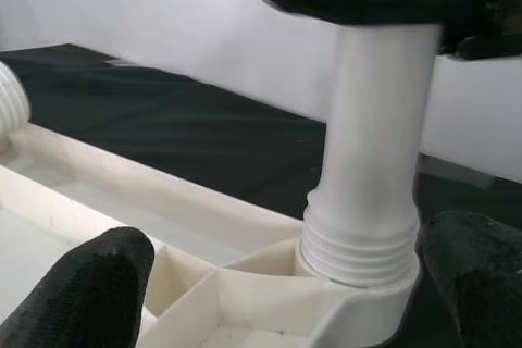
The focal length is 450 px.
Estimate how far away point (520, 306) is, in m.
0.069
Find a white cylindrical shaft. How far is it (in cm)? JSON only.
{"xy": [361, 213], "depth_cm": 19.4}
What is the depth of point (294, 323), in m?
0.207
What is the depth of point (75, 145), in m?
0.334
